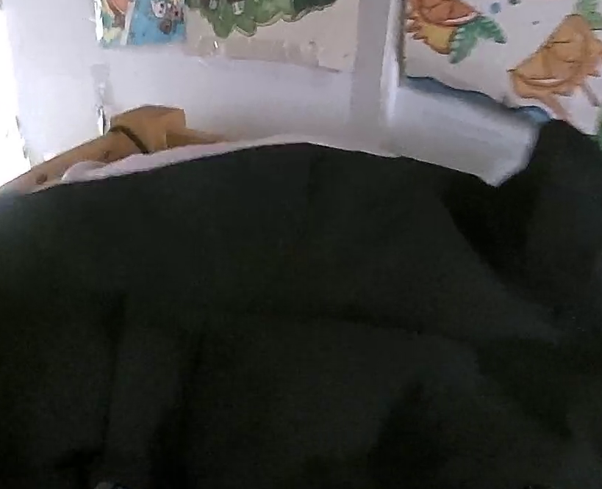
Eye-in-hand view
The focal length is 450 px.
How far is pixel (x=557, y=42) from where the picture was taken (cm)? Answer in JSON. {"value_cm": 32.8}
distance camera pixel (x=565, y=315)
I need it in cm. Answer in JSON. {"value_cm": 24.0}
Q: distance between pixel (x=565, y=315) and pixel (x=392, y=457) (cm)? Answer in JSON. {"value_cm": 15.0}
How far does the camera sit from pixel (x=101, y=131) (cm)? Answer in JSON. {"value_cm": 78.9}
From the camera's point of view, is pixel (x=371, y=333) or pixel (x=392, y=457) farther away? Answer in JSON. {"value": "pixel (x=371, y=333)"}
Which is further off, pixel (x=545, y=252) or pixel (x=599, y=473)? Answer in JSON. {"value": "pixel (x=545, y=252)"}
